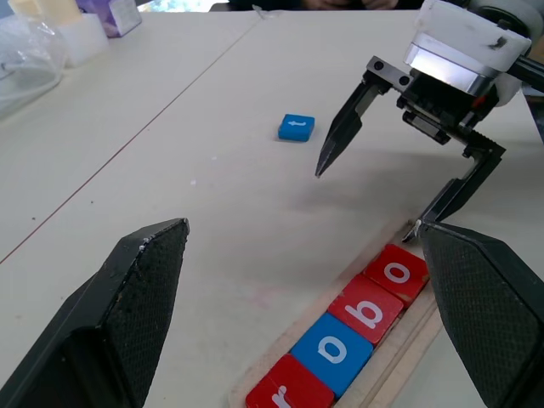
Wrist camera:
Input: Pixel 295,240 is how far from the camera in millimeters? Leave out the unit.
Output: 231
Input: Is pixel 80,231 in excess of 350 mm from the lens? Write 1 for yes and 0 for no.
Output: 0
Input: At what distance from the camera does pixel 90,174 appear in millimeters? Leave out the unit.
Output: 302
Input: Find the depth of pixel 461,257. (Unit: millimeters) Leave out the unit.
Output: 81
